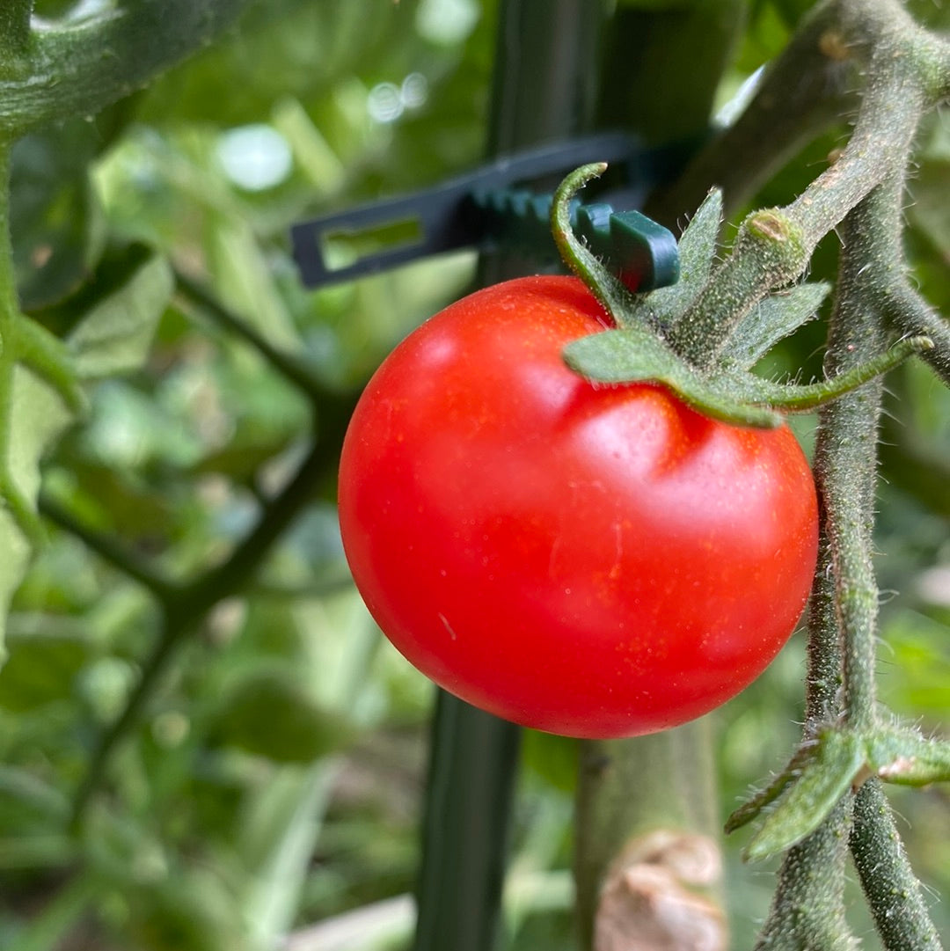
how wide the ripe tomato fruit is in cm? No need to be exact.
About 3 centimetres, judging by the image.

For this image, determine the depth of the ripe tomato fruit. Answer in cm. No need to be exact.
Looks like 9 centimetres.

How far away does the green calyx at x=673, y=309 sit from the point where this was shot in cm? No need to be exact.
Its depth is about 10 centimetres.

